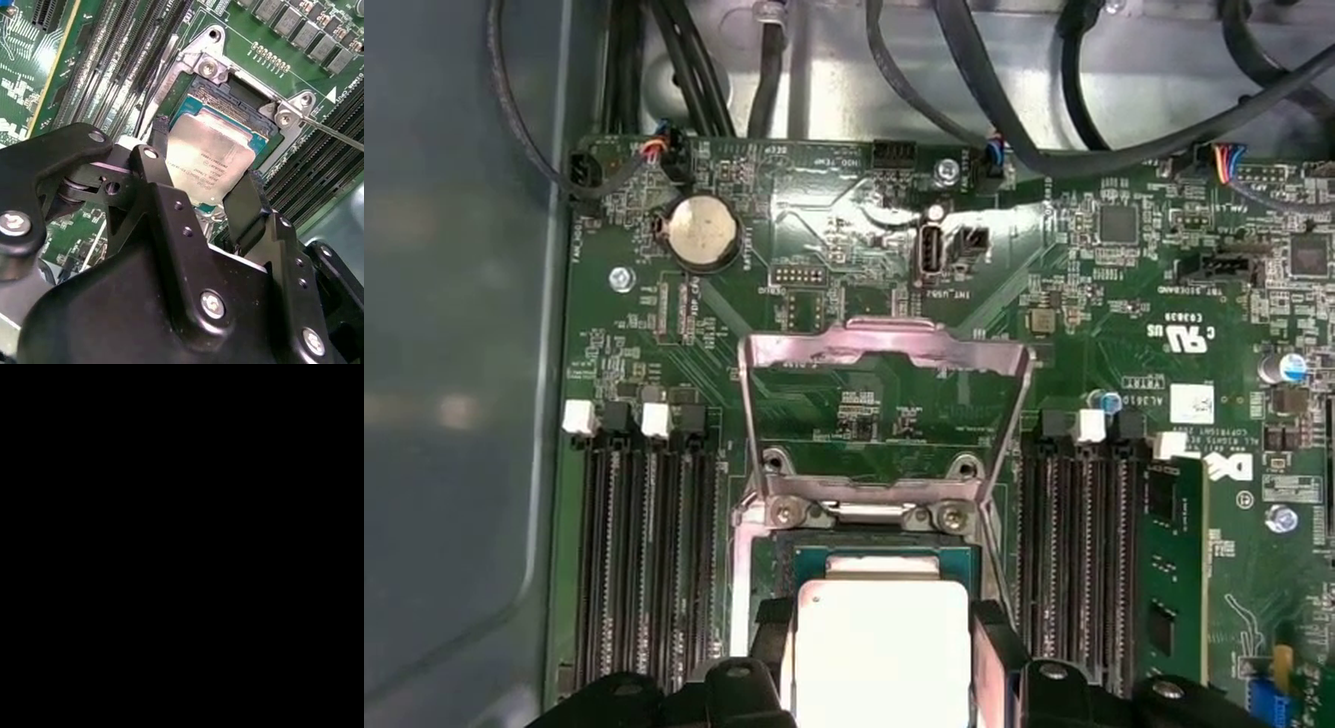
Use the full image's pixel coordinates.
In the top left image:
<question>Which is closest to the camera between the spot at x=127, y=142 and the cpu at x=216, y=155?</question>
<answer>spot at x=127, y=142</answer>
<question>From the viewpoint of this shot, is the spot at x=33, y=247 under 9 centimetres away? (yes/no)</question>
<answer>Yes.</answer>
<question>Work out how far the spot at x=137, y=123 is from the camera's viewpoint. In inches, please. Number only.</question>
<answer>6.2</answer>
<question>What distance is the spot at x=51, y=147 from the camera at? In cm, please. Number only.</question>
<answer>8.8</answer>
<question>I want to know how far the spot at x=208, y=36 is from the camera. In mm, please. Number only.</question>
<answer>135</answer>
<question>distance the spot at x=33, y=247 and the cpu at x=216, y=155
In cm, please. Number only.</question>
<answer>9.9</answer>
